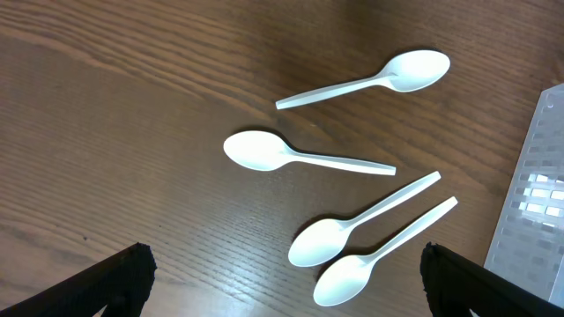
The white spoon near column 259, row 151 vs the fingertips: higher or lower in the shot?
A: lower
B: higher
B
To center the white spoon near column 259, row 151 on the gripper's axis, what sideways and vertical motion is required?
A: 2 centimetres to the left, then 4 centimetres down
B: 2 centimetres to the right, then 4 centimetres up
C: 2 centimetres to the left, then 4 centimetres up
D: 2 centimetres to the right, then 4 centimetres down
A
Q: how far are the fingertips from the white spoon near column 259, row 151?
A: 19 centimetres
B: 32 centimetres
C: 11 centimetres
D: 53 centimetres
A
